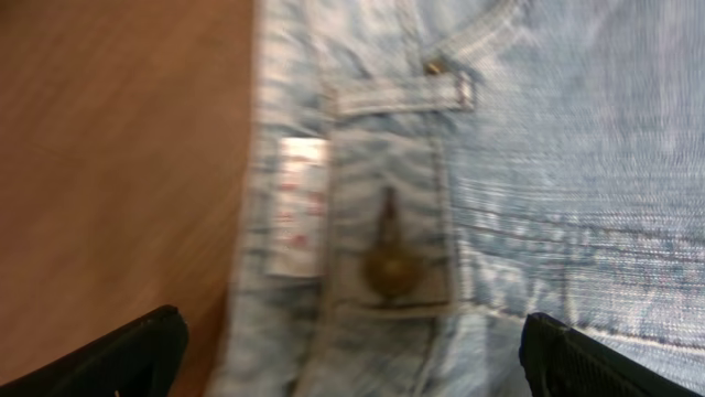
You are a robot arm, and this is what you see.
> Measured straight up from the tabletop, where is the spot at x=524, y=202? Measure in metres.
0.000
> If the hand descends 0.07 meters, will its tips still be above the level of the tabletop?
no
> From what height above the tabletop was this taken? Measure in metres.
0.138
